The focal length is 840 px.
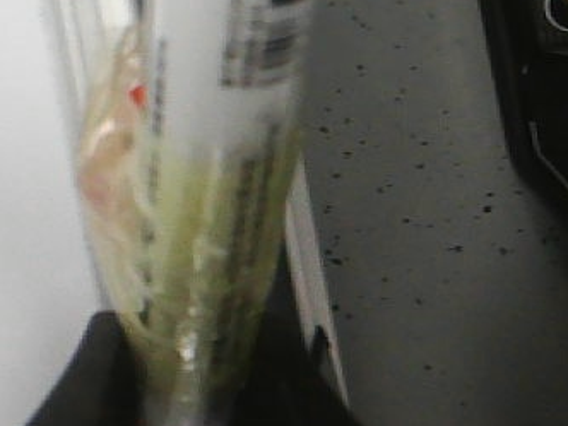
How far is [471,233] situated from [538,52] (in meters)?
0.230

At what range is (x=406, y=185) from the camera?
3.318 feet

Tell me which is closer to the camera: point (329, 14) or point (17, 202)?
point (17, 202)

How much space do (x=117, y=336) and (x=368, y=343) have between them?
37.39 inches

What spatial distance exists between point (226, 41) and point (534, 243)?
0.955 meters

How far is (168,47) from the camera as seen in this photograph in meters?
0.087

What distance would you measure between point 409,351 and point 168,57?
3.187ft

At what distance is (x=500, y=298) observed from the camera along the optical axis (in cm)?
101.0

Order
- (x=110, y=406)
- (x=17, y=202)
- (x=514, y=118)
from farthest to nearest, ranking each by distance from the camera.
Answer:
(x=514, y=118)
(x=17, y=202)
(x=110, y=406)

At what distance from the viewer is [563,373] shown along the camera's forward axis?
3.313 ft

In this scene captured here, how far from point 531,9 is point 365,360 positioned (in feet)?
1.451

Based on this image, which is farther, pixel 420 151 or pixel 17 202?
pixel 420 151

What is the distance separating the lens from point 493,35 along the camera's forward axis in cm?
93.3

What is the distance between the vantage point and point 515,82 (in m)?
0.897

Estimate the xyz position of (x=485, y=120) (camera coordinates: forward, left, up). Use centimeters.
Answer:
(98.7, -22.7, 10.6)

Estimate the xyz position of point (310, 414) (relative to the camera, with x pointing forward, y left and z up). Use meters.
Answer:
(0.090, -0.003, -0.021)

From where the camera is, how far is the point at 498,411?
102.5cm

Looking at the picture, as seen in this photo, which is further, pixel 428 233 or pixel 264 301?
pixel 428 233

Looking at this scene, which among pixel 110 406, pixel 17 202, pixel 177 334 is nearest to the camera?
pixel 110 406

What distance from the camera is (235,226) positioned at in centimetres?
10.3

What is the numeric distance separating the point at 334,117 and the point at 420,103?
9.9 cm

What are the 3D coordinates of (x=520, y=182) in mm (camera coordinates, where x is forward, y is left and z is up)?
(988, -264, 36)

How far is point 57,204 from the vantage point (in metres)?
0.170
